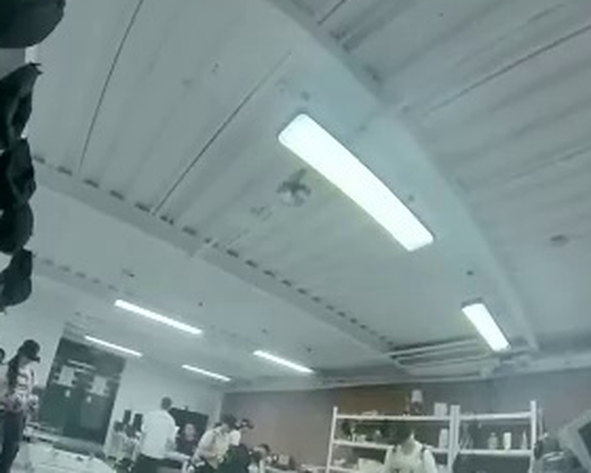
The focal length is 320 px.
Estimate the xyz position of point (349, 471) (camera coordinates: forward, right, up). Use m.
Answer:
(3.891, 0.977, -3.319)

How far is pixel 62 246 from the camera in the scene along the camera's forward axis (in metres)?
3.052

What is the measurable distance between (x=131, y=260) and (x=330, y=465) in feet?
13.310

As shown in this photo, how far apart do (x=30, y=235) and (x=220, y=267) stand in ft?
6.904

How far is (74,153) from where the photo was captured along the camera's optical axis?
2.067m

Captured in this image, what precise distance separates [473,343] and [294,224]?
9.723 feet

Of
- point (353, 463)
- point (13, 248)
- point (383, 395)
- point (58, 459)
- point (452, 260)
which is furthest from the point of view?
point (383, 395)

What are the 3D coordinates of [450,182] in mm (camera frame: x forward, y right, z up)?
(2006, 938, 352)

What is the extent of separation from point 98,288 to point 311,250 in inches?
114.26

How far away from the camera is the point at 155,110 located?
1.852 meters

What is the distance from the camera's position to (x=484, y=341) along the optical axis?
383.3 cm

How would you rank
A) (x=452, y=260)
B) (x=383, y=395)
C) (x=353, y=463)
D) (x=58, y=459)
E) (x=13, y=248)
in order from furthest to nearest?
(x=383, y=395) > (x=353, y=463) > (x=452, y=260) > (x=58, y=459) > (x=13, y=248)

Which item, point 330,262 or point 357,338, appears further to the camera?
point 357,338

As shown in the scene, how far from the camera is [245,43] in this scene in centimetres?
155.0

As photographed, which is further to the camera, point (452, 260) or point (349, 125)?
point (452, 260)

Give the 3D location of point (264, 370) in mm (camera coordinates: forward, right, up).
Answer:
(4709, -425, -2087)

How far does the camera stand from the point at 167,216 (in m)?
2.659

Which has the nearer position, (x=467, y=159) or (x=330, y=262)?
(x=467, y=159)

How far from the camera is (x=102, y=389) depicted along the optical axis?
11.851ft

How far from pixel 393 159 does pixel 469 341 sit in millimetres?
3139

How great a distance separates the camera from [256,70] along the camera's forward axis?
1669 mm

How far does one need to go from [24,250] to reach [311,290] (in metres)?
2.824

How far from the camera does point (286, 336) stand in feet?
15.173
